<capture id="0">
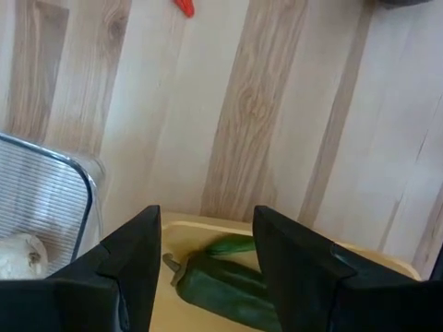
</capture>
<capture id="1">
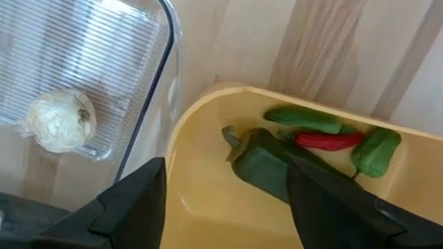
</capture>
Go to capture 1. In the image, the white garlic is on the left.
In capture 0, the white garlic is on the left.
